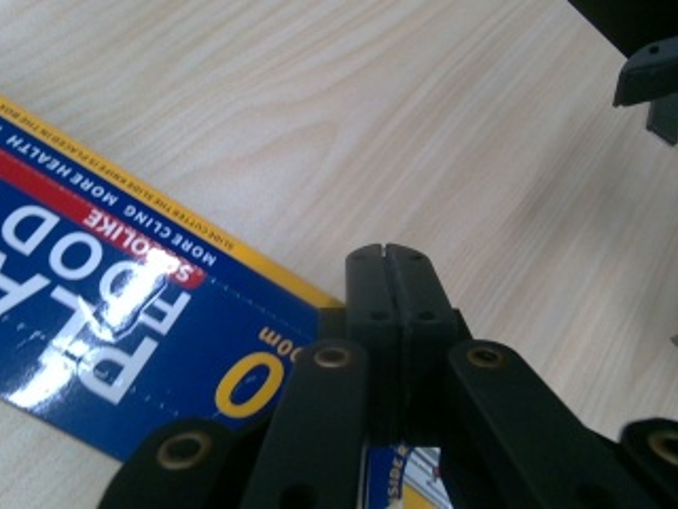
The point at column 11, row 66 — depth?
approx. 15.6 centimeters
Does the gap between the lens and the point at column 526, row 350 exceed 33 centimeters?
no
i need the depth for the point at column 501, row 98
approx. 22.8 centimeters
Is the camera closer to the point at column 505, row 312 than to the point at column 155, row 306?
no
